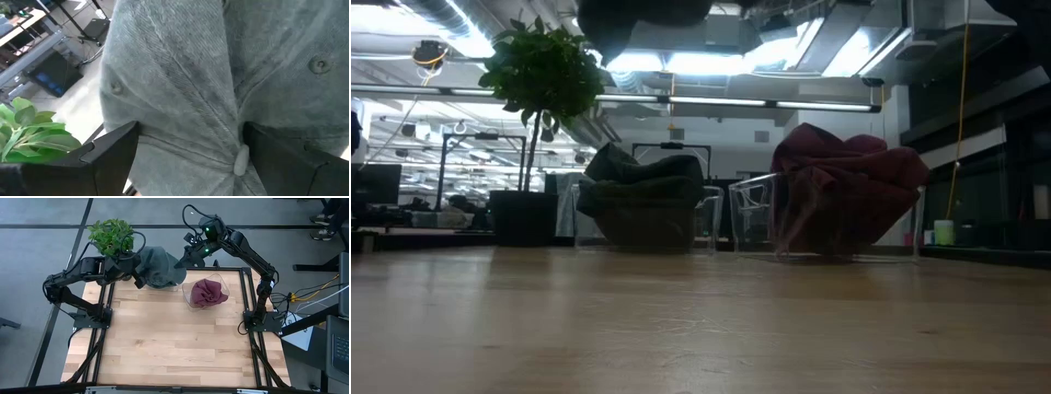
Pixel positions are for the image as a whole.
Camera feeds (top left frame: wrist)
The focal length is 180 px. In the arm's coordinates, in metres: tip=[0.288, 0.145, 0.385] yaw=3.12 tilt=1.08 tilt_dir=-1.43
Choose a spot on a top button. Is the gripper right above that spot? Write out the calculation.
Top button: at (239, 160)
Going straight down, the gripper lands at: (192, 130)
Gap right in the image: about 0.024 m
Gap up in the image: about -0.020 m
Image right, in the arm's axes = (cos(yaw), sin(yaw)) = (cos(3.12), sin(3.12)) = (-1.000, 0.022)
Image up, in the arm's axes = (-sin(yaw), cos(yaw)) = (-0.022, -1.000)
Move = gap right * image right + gap up * image up = 0.024 * (-1.000, 0.022) + (-0.020) * (-0.022, -1.000) = (-0.024, 0.021) m
Target = tip + move = (0.288, 0.145) + (-0.024, 0.021) = (0.264, 0.166) m
Length of the move = sqrt((-0.024)^2 + 0.021^2) = 0.032 m
Lined up (within 0.02 m)? 0.032 >= 0.02, so no
